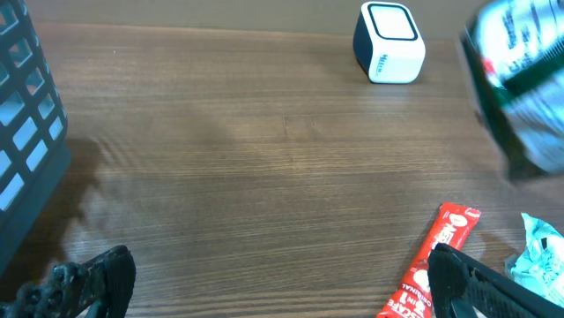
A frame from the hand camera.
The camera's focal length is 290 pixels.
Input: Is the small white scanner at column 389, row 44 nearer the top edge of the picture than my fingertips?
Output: Yes.
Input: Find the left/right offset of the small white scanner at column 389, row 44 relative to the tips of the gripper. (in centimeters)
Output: Best guess: 15.9 cm to the right.
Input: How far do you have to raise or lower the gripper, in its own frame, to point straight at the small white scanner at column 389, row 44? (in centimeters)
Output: Move the gripper 3.9 cm up.
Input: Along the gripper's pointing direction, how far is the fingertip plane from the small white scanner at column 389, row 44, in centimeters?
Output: Estimated 39.3 cm.
